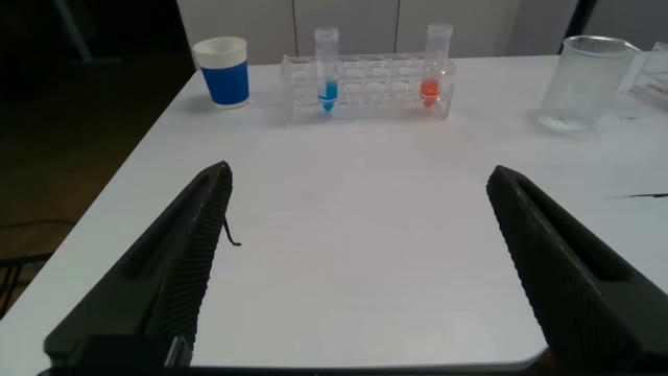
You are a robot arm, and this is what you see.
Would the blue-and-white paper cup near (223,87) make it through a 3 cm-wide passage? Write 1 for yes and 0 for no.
0
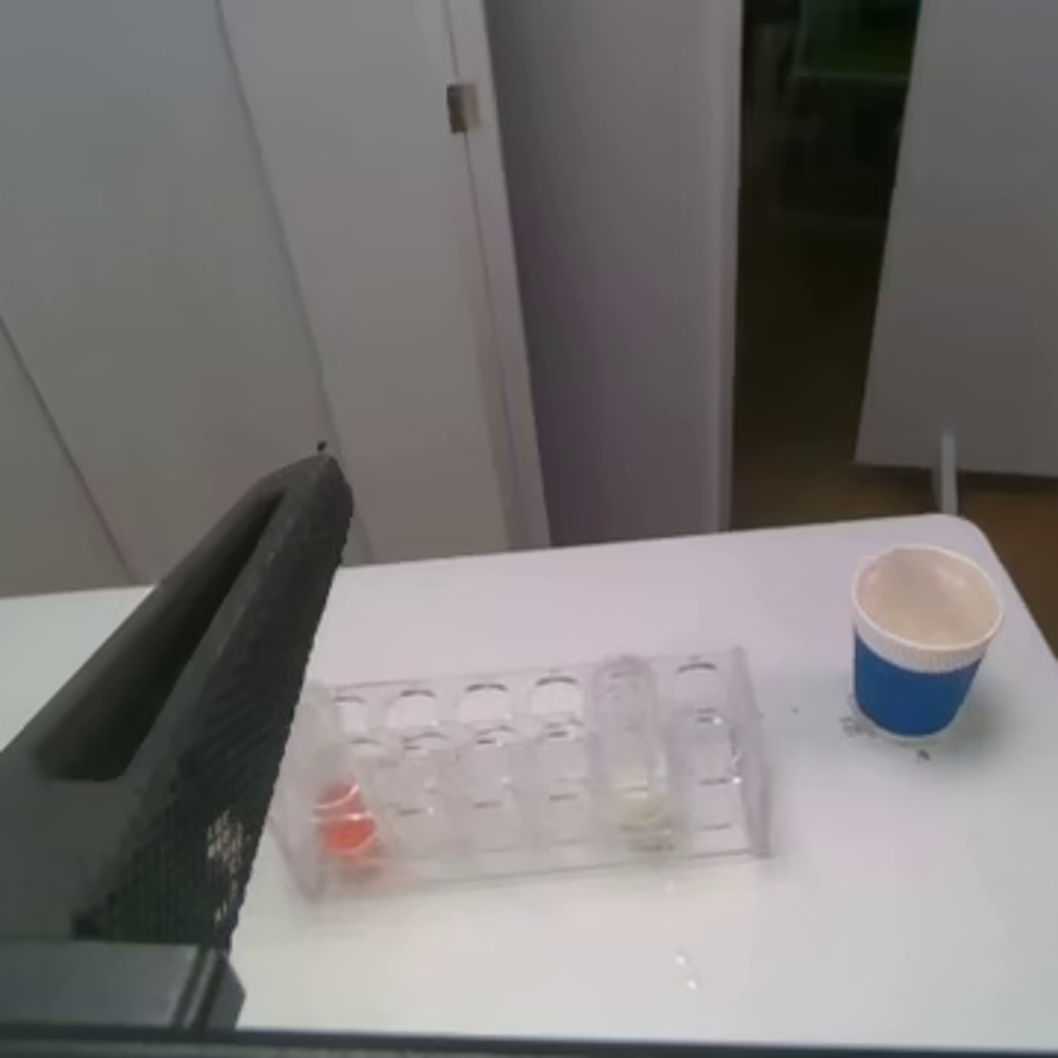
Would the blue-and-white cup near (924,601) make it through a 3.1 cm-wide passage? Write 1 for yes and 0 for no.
0
